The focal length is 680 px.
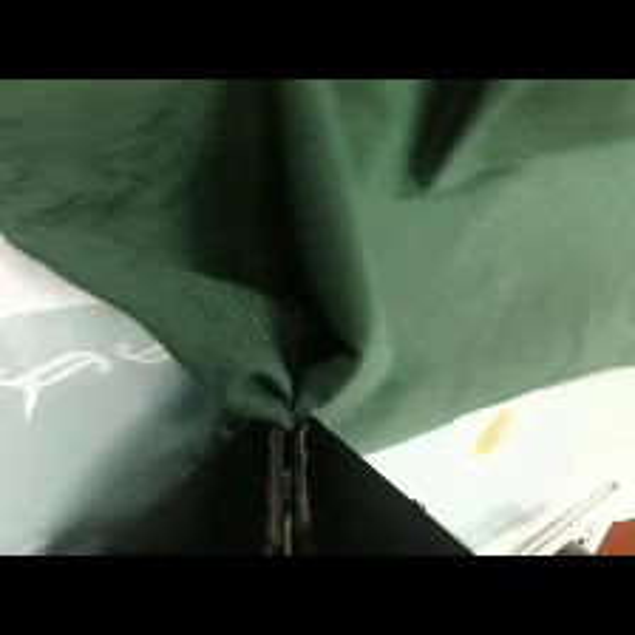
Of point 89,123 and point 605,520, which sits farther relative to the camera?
point 605,520

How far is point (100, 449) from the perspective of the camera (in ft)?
0.68

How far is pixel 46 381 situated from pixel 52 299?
2.5 centimetres

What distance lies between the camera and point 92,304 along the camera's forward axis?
18.2 centimetres

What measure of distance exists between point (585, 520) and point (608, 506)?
57 mm

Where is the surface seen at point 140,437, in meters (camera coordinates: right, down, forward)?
(-0.050, 0.035, 0.217)

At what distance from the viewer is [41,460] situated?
0.20m

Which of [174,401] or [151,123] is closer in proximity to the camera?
[151,123]

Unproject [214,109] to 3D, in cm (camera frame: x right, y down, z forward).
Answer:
(-2.1, -5.6, 17.3)

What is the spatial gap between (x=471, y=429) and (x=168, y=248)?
26.1 centimetres

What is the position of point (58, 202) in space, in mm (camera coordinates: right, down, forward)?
(-56, -30, 160)

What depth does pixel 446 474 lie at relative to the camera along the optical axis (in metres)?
0.40

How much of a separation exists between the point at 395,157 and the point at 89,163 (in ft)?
0.36

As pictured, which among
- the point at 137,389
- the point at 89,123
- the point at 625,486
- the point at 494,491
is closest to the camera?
the point at 89,123

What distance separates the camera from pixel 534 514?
562mm

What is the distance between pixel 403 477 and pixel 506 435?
0.354ft

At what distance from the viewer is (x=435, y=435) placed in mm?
360

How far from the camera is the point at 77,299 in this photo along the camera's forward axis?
178mm

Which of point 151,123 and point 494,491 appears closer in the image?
point 151,123

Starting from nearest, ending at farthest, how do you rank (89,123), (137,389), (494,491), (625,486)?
(89,123), (137,389), (494,491), (625,486)

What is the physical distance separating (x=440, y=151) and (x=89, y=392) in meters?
0.14

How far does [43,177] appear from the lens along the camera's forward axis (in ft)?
0.51

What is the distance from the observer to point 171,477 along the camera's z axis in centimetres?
23.5
